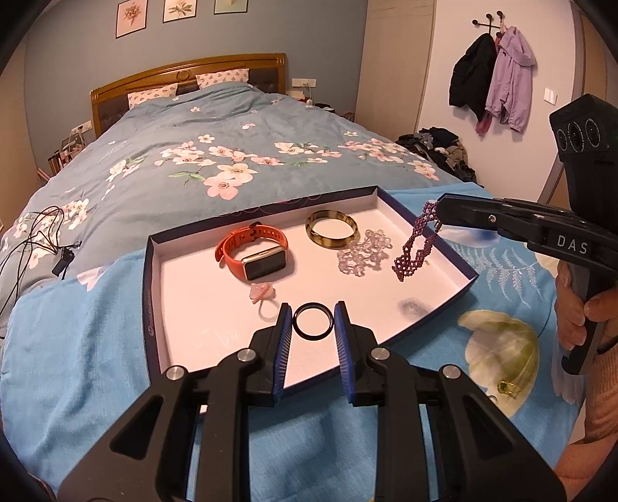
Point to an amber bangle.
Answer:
(331, 234)

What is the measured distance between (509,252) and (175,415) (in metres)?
0.43

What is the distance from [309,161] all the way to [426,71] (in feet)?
5.50

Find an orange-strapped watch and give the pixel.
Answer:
(252,255)

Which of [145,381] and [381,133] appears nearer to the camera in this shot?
[145,381]

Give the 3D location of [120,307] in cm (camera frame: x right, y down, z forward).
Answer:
(-18.8, 5.8, 17.2)

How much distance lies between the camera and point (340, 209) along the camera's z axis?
307 mm

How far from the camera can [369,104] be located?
2.10m

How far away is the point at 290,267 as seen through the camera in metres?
0.23

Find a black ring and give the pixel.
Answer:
[313,321]

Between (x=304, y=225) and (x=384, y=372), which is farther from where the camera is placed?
(x=304, y=225)

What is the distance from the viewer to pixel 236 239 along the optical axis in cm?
24.1

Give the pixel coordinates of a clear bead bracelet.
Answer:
(365, 257)

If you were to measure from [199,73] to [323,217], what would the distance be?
2.02 meters

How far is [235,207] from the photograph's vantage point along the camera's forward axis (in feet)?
1.39

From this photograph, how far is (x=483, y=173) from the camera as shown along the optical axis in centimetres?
128.4

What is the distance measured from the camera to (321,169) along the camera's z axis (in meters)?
0.59

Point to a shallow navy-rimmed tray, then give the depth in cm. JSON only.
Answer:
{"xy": [148, 270], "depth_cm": 18.4}

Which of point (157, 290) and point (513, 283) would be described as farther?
point (513, 283)

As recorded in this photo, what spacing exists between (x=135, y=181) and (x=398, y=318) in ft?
1.92

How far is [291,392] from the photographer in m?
0.14

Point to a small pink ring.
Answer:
(262, 295)

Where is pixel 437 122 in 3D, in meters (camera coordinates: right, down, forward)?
(0.995, -0.999, 1.501)
